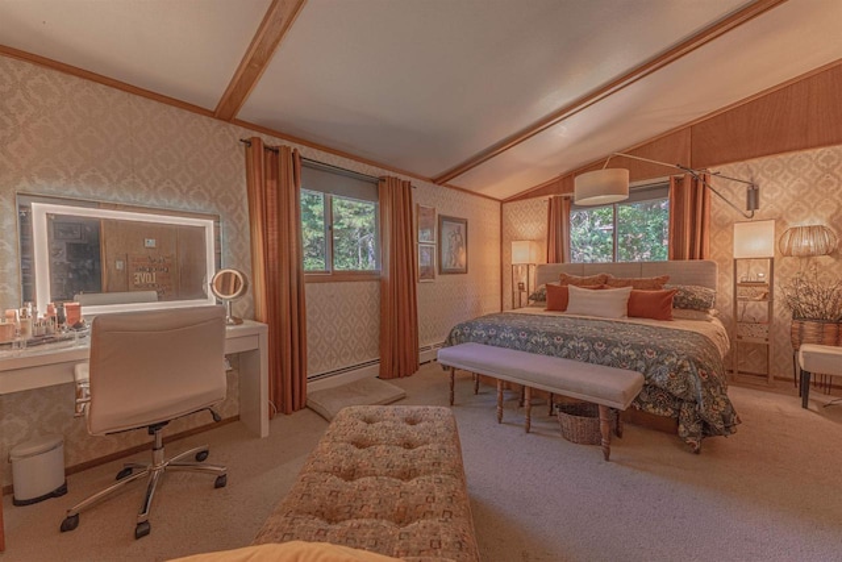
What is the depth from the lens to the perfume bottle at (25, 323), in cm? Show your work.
Edge pixels: (25, 303), (25, 339)
Actual size across the view ~ 18.2 cm
Size in pixels = 339 - 303 = 36 px
Focal length ~ 350 px
Depth = focal length * actual size / size in pixels = 350 * 18.2 / 36 = 176.9 cm
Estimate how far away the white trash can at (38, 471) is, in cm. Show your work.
Edge pixels: (37, 439), (37, 502)
Actual size across the view ~ 32.2 cm
Size in pixels = 502 - 439 = 63 px
Depth = focal length * actual size / size in pixels = 350 * 32.2 / 63 = 178.9 cm
